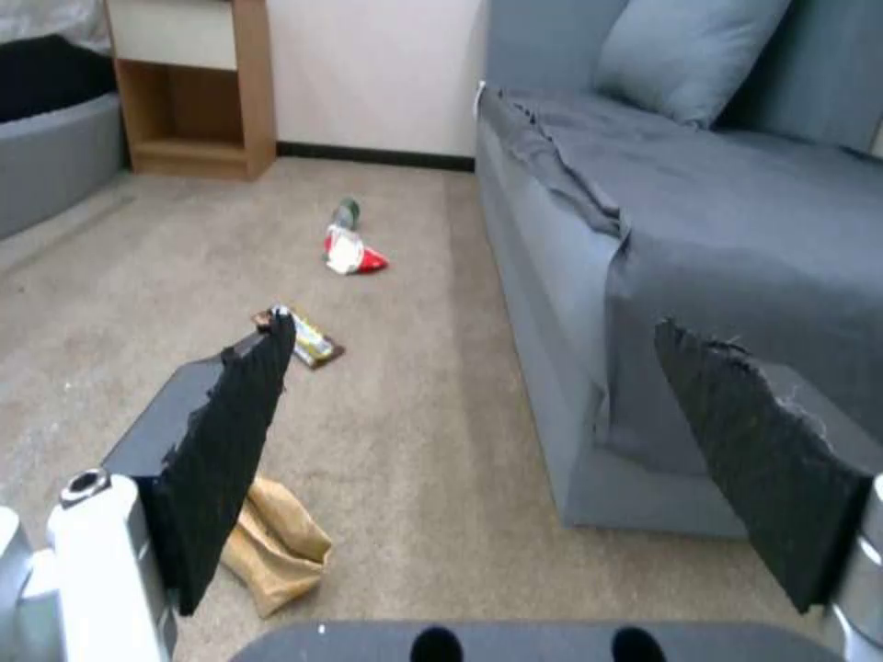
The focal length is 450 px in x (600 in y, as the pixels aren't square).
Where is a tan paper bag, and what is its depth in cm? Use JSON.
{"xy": [272, 557], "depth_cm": 47.8}
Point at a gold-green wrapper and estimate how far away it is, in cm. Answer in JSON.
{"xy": [309, 337], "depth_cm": 85.6}
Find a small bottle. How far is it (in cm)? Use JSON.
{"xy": [348, 212], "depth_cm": 126.1}
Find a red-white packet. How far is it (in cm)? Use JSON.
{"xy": [351, 256], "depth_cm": 109.1}
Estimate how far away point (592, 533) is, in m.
0.589
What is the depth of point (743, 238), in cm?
46.1
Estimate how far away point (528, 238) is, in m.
0.725
